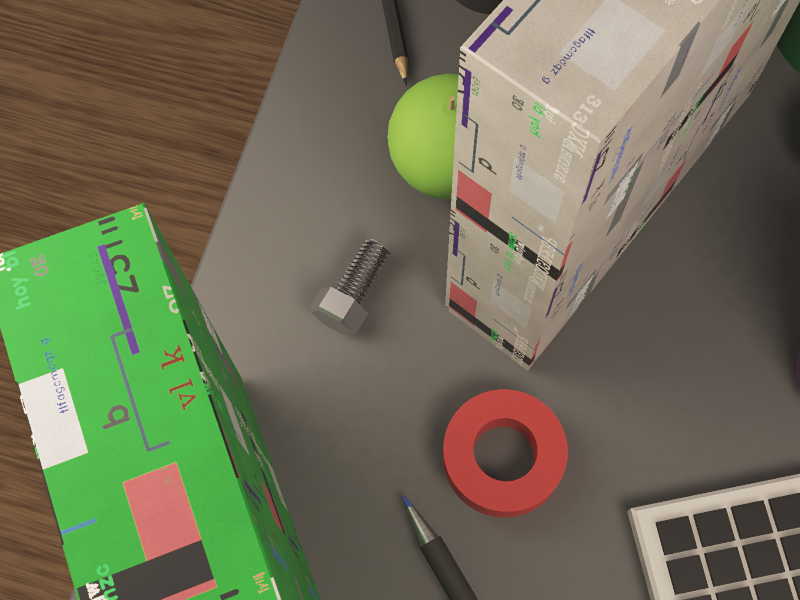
How far away does the box at column 582, row 143 sit from the point where this was shot?
about 363 millimetres
What's the depth of the spot at column 436, row 196 in this frame?
about 607 millimetres
Figure out the depth difference between the spot at column 752, row 493 and the closer spot at column 606, row 39
about 194 millimetres
which one closer to camera, the spot at column 446, row 134 or the spot at column 620, row 113?
the spot at column 620, row 113
Need to know if the spot at column 266, row 7 is further from the camera than the bolt at column 351, row 290. True or false?
true
